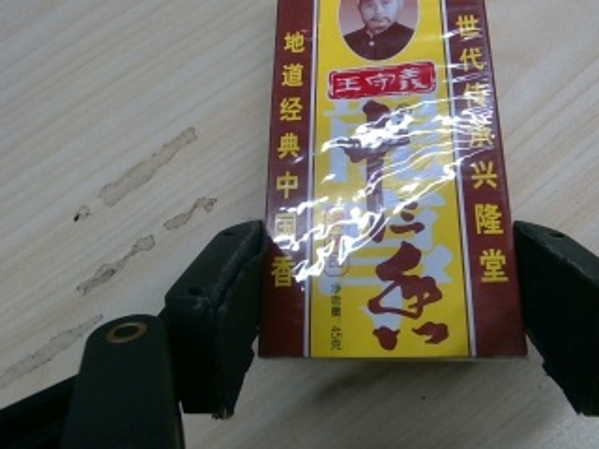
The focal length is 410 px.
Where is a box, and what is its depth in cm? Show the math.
Position in the image: (392, 275)
Opposite edges: (268, 179), (506, 179)
Size in the image = 506 - 268 = 238 px
Actual size: about 5.2 cm
Depth = focal length * actual size / size in the image = 410 * 5.2 / 238 = 9.0 cm
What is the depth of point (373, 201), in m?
0.088
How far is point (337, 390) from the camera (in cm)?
11.3
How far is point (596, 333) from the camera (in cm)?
6.7
